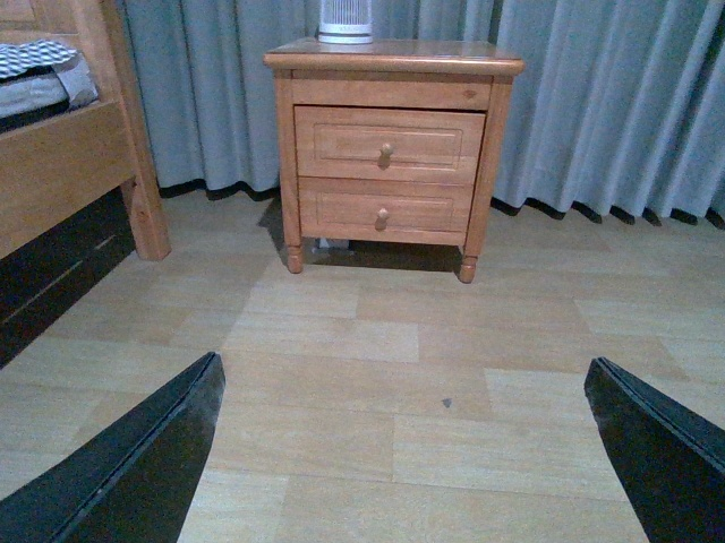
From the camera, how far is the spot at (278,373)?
80 cm.

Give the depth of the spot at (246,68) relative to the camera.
112 cm.

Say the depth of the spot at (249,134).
120 cm.

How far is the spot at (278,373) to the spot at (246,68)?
78 cm.

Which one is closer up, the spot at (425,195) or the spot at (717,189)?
The spot at (425,195).

